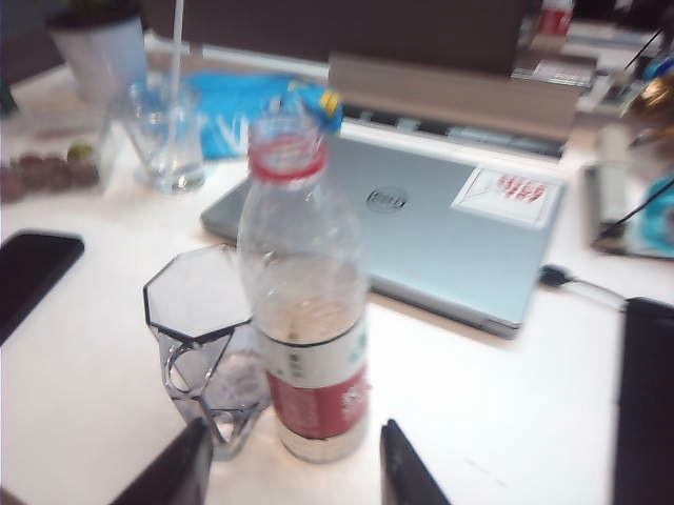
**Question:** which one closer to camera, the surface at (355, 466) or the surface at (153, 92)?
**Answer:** The surface at (355, 466)

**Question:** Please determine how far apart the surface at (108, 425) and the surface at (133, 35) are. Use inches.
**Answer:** 23.4 inches

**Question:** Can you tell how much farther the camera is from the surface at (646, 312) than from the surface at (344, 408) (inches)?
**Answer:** 4.8 inches

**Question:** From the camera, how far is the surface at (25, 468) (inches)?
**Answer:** 12.4 inches

